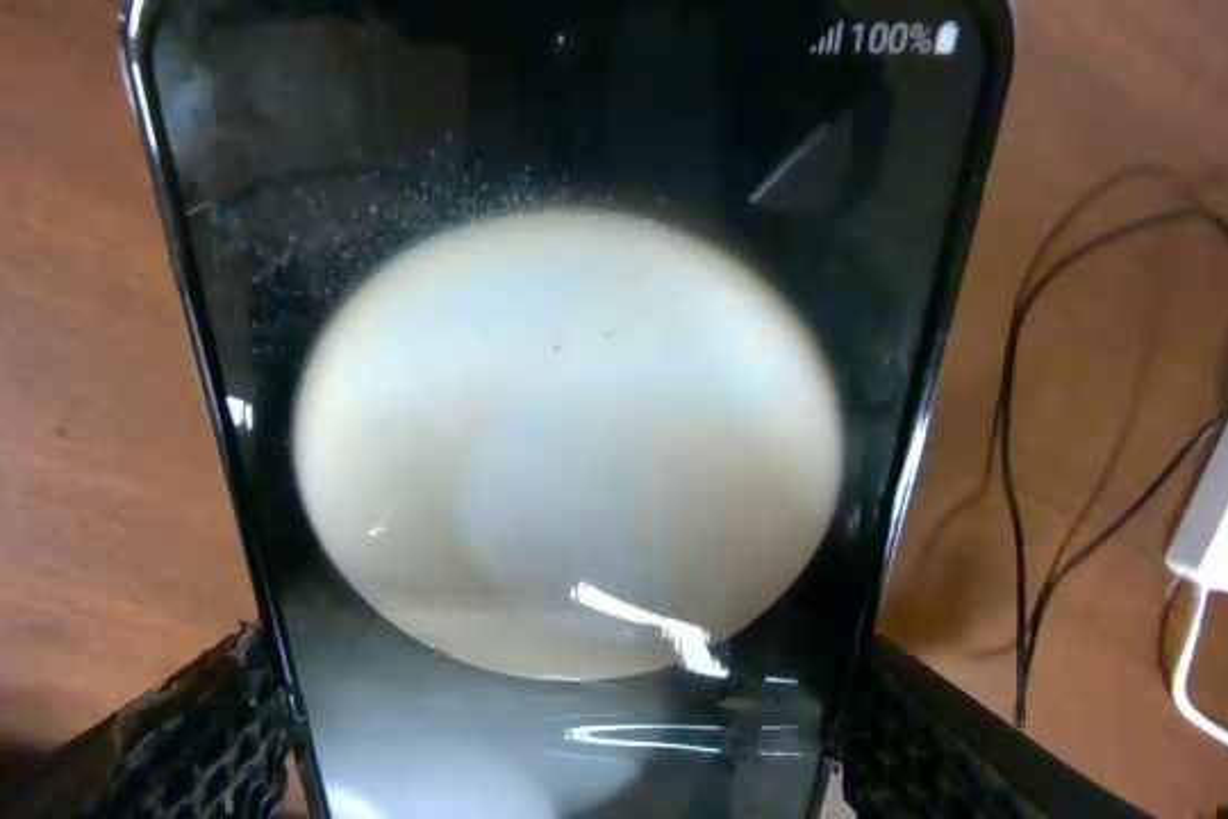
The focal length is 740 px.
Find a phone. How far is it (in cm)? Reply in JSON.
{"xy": [744, 137], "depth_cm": 6.4}
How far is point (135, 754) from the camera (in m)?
0.063
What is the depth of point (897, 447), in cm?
7.5
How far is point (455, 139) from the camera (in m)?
0.064
